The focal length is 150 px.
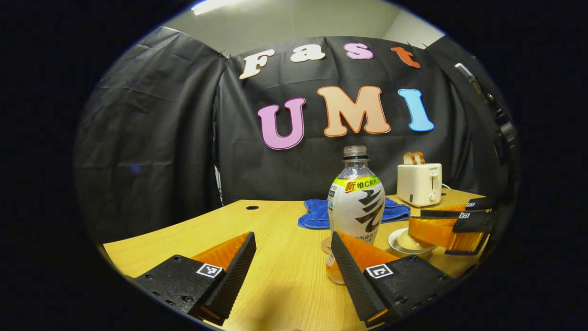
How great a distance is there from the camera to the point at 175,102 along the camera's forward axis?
0.596 metres

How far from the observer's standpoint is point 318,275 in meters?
0.165

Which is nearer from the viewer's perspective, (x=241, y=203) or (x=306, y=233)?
(x=306, y=233)

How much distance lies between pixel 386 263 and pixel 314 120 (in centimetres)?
73.7

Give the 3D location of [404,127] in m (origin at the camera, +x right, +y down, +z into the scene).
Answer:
(0.593, -0.240, 0.633)

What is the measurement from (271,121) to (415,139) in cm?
79.5

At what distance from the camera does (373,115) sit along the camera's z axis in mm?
654

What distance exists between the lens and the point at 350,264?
0.079m

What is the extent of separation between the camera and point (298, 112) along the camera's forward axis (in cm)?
74.3

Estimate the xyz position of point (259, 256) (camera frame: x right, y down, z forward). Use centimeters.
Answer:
(-6.5, 19.3, 23.2)

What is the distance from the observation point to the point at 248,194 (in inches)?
31.07

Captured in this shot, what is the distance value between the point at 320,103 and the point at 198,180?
79.6 centimetres

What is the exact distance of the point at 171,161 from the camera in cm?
59.5

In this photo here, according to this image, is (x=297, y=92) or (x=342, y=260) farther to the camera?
(x=297, y=92)

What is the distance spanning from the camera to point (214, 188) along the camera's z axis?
774mm

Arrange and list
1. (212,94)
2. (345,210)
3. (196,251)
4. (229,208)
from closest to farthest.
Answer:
(345,210)
(196,251)
(229,208)
(212,94)

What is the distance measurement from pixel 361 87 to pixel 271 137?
59.2 cm
